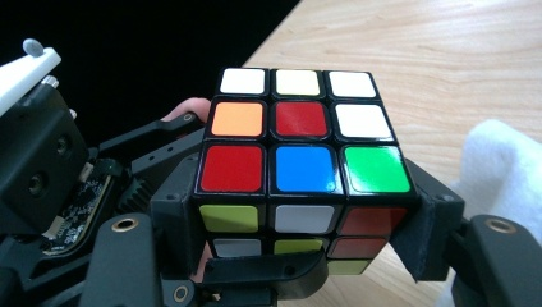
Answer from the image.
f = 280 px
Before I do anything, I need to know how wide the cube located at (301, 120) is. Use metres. 0.06 metres
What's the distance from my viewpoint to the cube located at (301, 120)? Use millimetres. 83 millimetres
